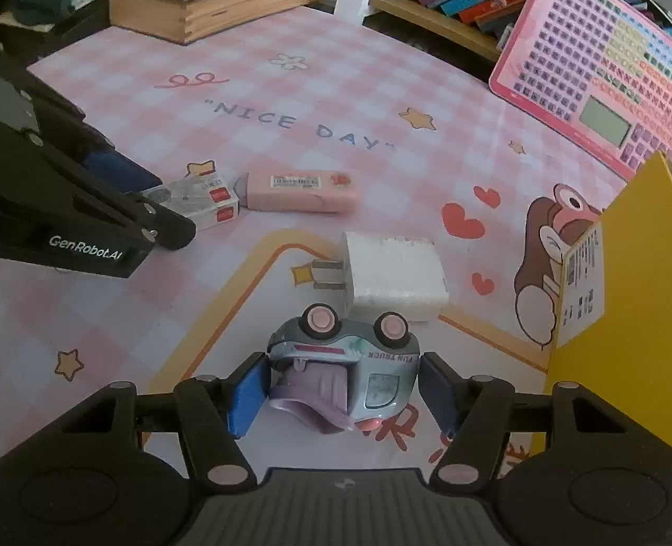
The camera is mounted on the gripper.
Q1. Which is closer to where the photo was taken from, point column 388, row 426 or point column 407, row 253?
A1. point column 388, row 426

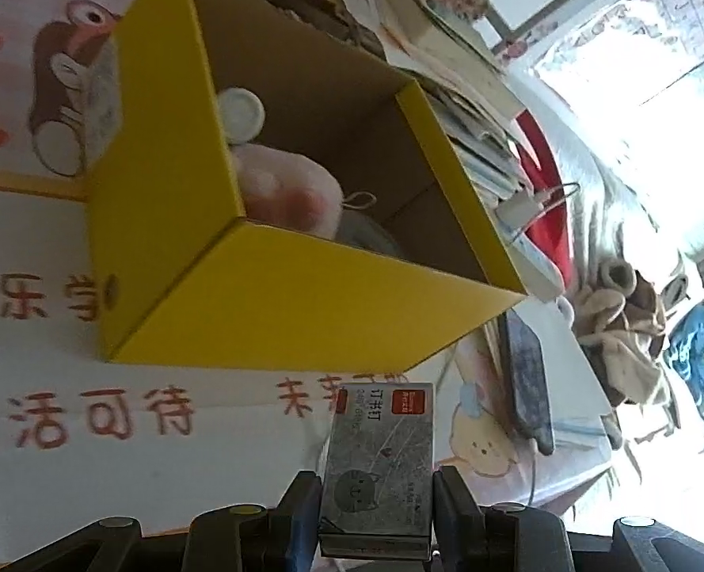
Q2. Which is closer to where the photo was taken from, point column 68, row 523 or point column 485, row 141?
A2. point column 68, row 523

